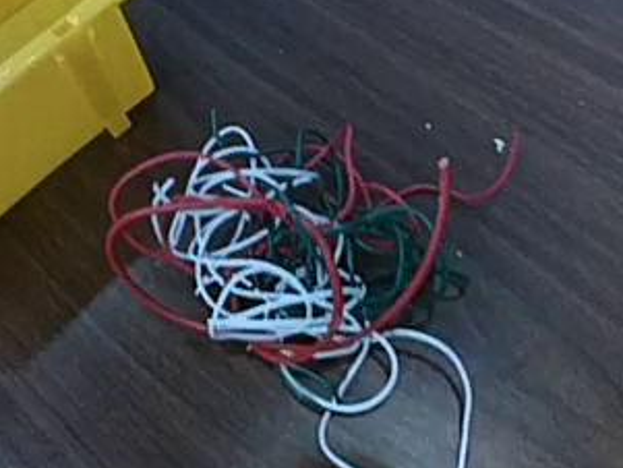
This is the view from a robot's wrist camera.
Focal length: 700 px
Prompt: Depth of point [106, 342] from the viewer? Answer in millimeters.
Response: Maybe 275 millimeters.

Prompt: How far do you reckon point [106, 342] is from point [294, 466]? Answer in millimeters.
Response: About 90 millimeters, straight-line.

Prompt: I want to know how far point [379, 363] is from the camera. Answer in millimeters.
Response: It's roughly 266 millimeters from the lens.

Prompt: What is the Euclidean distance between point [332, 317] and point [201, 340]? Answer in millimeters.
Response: Estimated: 69 millimeters.

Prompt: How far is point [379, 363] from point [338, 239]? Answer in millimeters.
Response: roughly 55 millimeters

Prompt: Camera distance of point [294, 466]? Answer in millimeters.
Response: Its depth is about 253 millimeters.

